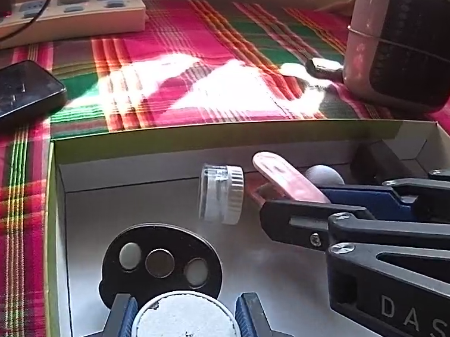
### For a person standing opposite the camera and facing it, which side of the phone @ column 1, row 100 is the small white cap @ column 222, row 183 on from their point of view, left or right?
left

### To have a horizontal scan of the image reach the small white cap @ column 222, row 183 only after the white ball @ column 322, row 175, should it begin at the left or right edge?
right

### Suppose two copies of the phone slid sideways at the same speed in opposite directions. Which way, left or right, is the one that exits the photo first going?
left

### Trimming one side off the image so that the white ball stays in, which side goes, the right or left?
left

### Reading the image line by line, starting at the top like a page of text, which of the small white cap @ column 222, row 183 or the phone comes earlier?
the phone

